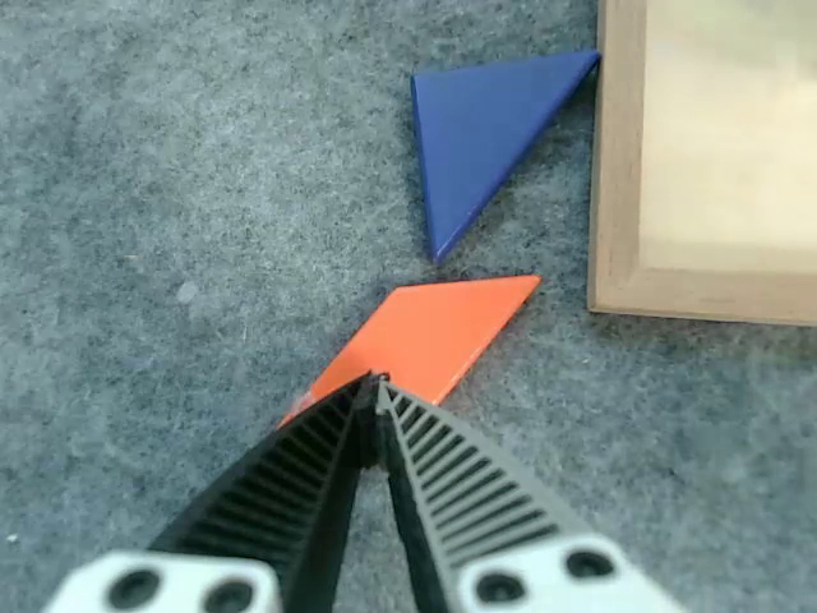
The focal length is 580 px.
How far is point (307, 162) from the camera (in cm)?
15.1
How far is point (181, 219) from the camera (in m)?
0.152
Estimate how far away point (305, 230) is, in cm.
14.8
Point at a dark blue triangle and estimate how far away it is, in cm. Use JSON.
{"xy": [480, 115], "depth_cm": 13.9}
